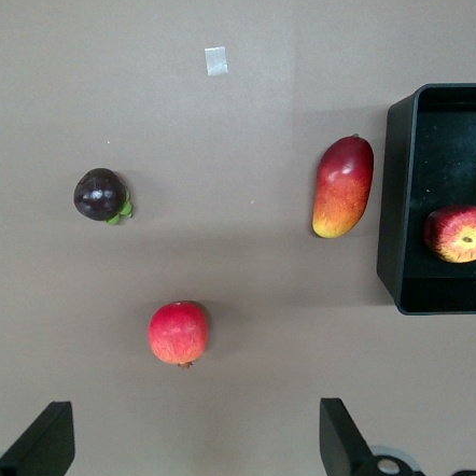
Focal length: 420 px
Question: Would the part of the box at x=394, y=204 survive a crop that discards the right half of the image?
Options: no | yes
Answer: no

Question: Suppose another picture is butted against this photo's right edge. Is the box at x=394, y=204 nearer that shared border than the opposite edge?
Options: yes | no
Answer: yes

